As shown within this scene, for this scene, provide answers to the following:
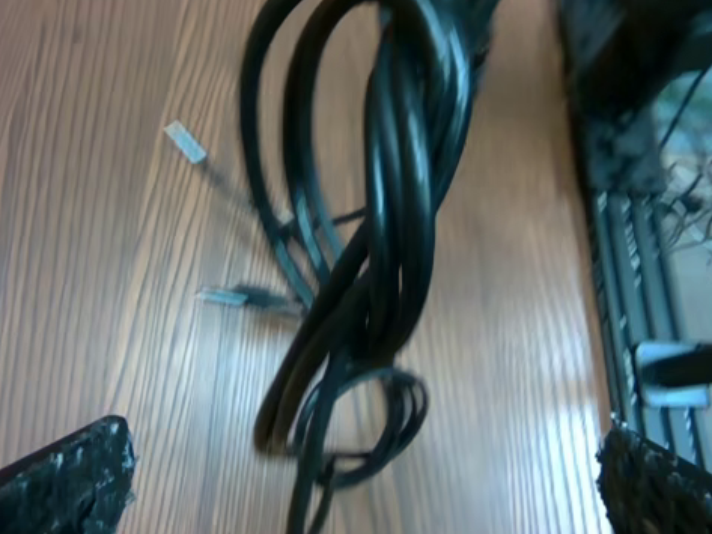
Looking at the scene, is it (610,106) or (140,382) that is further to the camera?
(610,106)

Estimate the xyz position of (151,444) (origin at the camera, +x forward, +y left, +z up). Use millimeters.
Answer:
(338, 140, -122)

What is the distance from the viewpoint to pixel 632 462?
81mm

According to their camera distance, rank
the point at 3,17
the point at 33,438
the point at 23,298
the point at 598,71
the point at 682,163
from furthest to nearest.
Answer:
1. the point at 682,163
2. the point at 3,17
3. the point at 598,71
4. the point at 23,298
5. the point at 33,438

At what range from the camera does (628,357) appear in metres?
0.360

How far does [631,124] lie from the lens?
415 mm

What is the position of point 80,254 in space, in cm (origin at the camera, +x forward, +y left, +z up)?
(37.9, 21.0, 0.9)

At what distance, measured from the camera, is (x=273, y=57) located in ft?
1.484

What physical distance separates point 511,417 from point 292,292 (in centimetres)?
18.9

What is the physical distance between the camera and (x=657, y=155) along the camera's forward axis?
1.345 ft

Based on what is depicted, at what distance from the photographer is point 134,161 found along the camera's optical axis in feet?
1.340

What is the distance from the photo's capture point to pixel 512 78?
0.462m

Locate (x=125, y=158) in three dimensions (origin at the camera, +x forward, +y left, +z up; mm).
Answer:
(409, 190, 90)

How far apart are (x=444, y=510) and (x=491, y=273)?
0.181m

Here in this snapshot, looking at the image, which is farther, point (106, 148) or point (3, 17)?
point (3, 17)

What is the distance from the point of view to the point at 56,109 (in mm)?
420

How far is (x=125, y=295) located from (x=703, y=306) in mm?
1483

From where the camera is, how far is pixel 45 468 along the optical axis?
2.80 inches

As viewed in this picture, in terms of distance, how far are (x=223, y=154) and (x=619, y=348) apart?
1.155 ft

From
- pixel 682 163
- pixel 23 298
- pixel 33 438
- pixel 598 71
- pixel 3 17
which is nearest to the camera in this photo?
pixel 33 438

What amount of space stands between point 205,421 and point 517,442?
0.734 feet

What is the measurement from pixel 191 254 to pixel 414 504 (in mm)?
246

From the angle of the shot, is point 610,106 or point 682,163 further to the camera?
point 682,163
